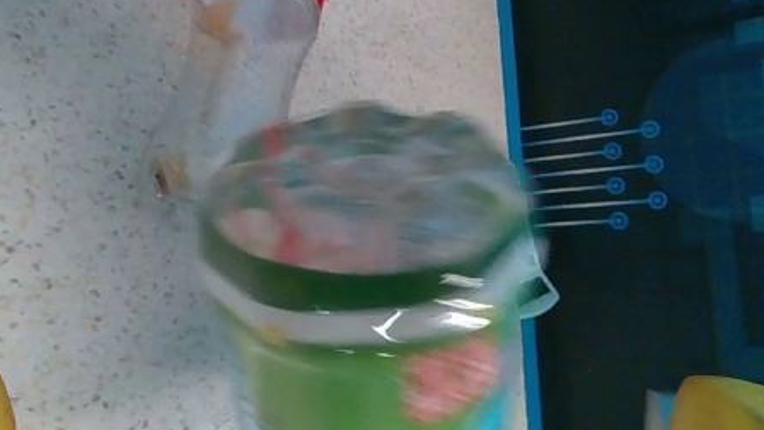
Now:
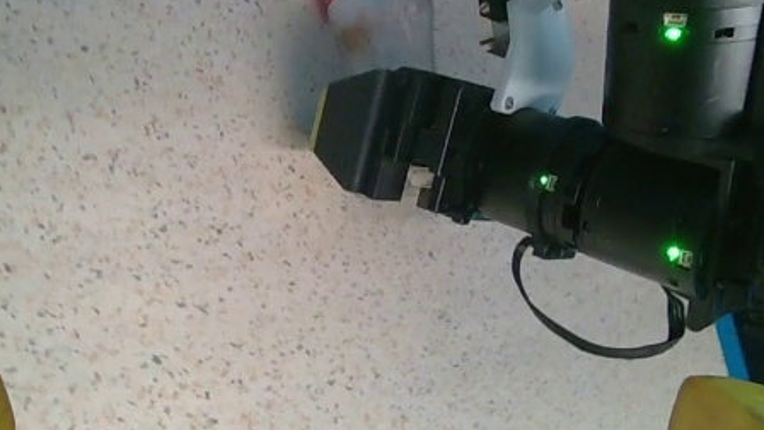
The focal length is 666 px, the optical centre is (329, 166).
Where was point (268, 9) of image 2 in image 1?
out of view
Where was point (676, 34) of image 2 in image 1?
moved
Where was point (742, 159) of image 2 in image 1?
moved
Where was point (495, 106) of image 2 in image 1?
moved
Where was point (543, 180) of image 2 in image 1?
moved
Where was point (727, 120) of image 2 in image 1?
moved
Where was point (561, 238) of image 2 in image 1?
moved
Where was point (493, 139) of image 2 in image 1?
moved
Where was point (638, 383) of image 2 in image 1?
hidden
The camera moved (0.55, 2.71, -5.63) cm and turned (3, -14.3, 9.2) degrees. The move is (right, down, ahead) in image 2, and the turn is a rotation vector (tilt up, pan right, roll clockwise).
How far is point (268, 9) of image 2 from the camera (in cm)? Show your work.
Same point in image 1: out of view, so can't triangulate
Estimated depth ≈ 38.1 cm
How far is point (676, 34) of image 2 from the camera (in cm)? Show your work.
Same point in image 1: it moved, so can't triangulate
Estimated depth ≈ 21.7 cm
